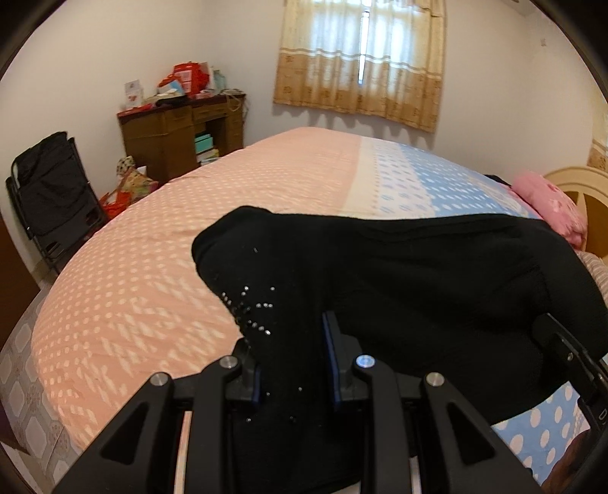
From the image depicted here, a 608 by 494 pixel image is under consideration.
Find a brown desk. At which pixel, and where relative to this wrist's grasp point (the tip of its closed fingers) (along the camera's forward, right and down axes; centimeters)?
(179, 137), offset (126.2, -86.4, -92.3)

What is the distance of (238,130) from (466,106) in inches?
88.20

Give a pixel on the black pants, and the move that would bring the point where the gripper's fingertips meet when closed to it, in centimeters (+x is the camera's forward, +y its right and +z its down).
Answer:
(418,289), offset (1.2, 8.4, -1.3)

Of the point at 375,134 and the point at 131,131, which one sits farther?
the point at 375,134

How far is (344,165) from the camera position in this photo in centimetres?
66.3

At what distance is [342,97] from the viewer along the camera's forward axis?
1.698 metres

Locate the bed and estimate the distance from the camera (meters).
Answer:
(182, 243), 0.302 meters

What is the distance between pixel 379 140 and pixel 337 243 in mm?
1330

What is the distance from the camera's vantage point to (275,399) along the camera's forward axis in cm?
8.8

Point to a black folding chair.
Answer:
[53,190]

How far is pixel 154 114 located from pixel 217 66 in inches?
48.39

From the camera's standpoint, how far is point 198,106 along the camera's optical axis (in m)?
1.445

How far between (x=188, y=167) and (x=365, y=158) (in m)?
1.435

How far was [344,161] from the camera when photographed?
69.2 cm

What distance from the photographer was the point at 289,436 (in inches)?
3.20

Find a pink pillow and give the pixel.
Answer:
(551, 205)

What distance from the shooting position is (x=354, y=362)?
0.076 meters

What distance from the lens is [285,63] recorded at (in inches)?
63.56

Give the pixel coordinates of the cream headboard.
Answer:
(585, 190)

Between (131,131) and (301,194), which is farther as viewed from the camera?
(131,131)

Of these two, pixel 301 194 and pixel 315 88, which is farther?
pixel 315 88

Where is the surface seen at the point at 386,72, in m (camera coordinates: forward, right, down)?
(1.421, 0.778, -1.597)

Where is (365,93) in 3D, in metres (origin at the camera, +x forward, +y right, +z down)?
(1.612, 0.610, -1.445)
